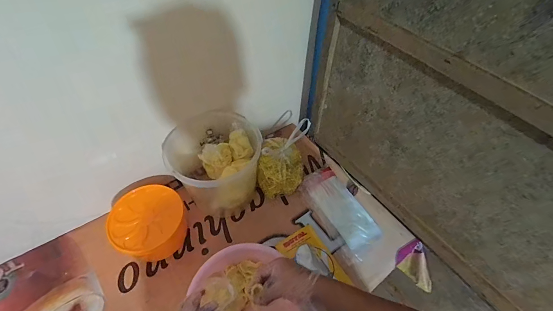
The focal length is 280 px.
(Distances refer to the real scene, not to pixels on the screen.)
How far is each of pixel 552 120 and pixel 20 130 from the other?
101.5 centimetres

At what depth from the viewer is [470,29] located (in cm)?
48.8

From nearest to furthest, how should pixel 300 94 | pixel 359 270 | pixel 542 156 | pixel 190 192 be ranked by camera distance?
pixel 542 156 → pixel 359 270 → pixel 190 192 → pixel 300 94

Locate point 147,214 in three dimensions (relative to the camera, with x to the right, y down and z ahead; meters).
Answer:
(-0.350, 0.159, 0.761)

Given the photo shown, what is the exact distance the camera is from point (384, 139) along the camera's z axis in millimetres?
770

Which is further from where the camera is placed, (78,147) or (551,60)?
(78,147)

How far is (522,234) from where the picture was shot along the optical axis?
57.5 centimetres

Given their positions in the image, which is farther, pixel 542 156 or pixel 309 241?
pixel 309 241

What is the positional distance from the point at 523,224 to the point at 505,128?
213mm

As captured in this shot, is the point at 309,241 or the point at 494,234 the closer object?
the point at 494,234

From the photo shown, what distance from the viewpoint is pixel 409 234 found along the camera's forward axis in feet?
2.73

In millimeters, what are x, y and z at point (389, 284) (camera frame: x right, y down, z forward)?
(421, 481, 1049)

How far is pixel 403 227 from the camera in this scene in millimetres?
843

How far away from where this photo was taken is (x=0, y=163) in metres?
0.63

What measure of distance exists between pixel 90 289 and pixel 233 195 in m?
0.44

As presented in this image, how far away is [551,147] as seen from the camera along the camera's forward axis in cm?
45.4

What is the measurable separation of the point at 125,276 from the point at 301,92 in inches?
31.39

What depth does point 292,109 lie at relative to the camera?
3.493 feet

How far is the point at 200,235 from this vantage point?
2.734ft

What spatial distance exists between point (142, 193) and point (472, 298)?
0.95m

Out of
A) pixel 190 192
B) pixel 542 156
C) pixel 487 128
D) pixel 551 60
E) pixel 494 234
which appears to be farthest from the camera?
pixel 190 192

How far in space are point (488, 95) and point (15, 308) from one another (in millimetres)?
1167

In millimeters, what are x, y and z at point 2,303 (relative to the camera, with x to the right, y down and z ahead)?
(-703, 380, 721)
